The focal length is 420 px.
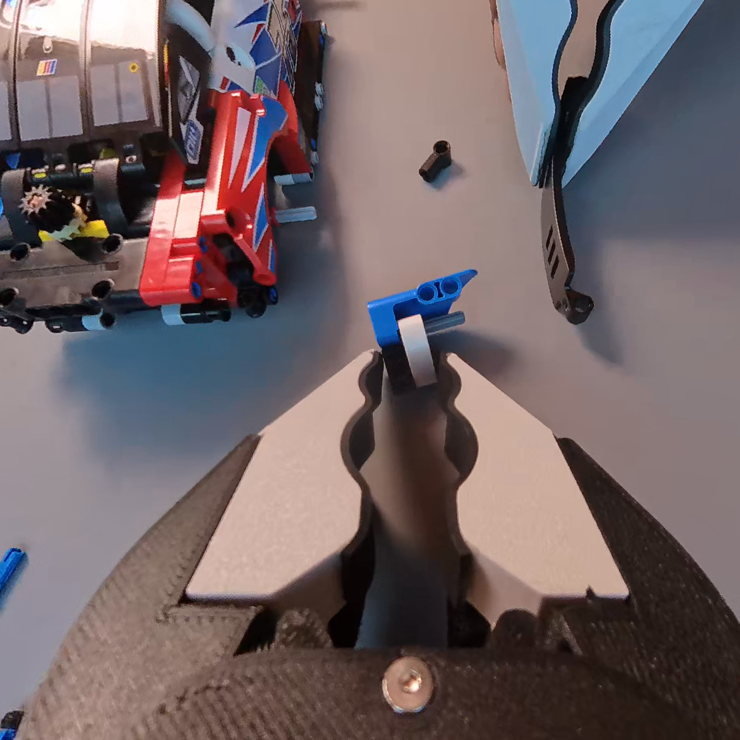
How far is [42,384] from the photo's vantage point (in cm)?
19.2

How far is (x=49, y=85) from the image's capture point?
147 mm

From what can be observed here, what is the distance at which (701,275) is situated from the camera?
145 mm

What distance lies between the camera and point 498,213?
17.3cm

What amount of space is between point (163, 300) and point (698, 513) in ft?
0.582

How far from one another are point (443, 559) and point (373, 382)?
0.063 metres

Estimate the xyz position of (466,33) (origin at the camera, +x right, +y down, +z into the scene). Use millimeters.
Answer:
(49, -161, 210)

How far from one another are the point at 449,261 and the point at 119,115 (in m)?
0.116

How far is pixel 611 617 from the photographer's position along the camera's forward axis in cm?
5.6

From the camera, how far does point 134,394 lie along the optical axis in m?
0.181

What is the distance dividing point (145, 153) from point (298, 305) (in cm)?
6.7

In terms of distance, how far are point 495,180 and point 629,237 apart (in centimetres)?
5.9

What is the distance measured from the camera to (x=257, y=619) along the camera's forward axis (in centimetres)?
6.1

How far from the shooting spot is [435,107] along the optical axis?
19.8 centimetres

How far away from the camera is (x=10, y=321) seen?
175 millimetres

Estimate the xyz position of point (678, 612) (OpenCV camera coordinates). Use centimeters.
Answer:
(4.6, 3.6, 5.5)

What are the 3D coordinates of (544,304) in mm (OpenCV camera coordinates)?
(67, -24, 155)
